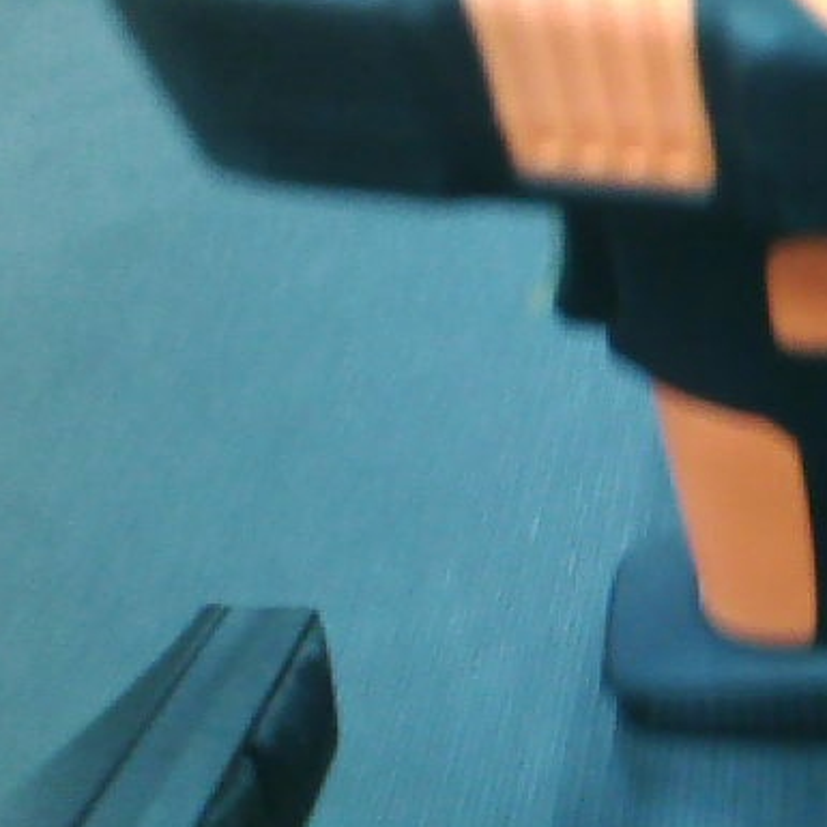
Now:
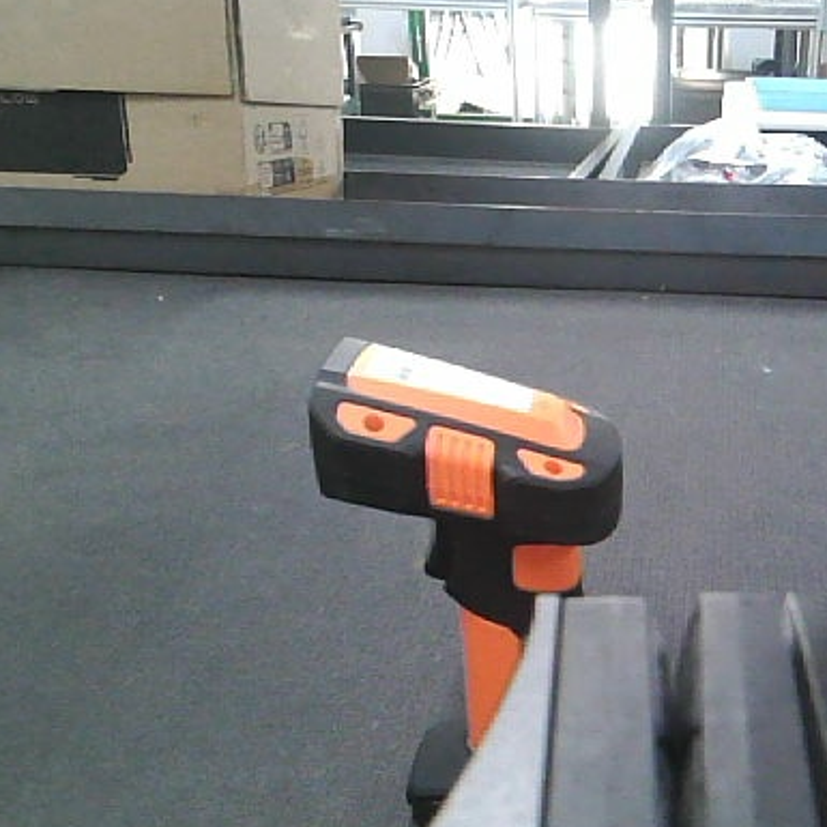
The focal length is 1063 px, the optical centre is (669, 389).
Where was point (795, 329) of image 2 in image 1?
out of view
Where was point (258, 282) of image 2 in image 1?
out of view
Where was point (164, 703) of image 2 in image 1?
[211, 505]
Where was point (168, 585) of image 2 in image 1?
[209, 305]
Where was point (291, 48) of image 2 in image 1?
out of view
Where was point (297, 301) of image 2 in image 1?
out of view
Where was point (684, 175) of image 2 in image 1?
out of view
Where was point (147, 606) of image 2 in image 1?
[181, 343]
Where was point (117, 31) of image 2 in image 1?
out of view
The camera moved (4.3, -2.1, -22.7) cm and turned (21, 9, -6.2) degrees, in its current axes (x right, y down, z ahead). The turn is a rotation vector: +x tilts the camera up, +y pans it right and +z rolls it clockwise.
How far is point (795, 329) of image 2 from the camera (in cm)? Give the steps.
In image 1: out of view, so can't triangulate
Depth ≈ 90.5 cm
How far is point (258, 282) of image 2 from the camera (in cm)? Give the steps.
In image 1: out of view, so can't triangulate
Depth ≈ 98.9 cm
